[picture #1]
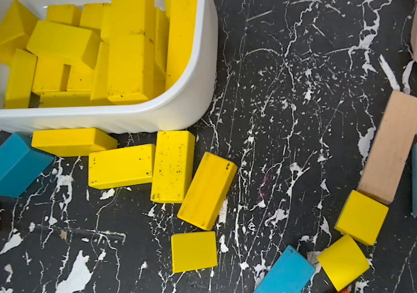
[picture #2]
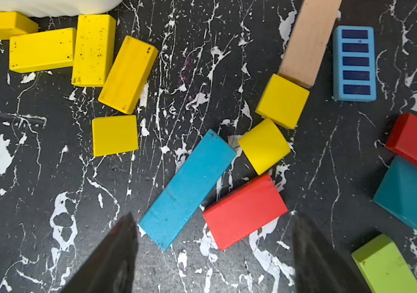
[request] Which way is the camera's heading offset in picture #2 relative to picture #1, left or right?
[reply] right
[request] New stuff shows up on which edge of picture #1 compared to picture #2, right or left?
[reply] left
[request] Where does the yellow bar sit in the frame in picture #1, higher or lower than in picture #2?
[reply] lower
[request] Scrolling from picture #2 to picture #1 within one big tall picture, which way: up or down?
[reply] up
